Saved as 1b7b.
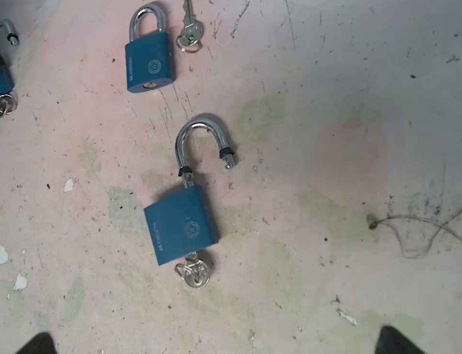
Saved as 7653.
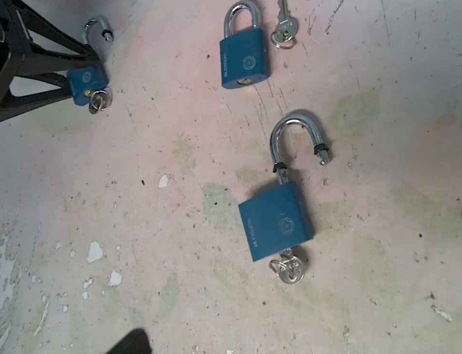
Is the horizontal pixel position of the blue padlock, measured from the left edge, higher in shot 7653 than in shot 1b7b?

yes

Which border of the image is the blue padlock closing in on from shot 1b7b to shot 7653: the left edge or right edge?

right edge

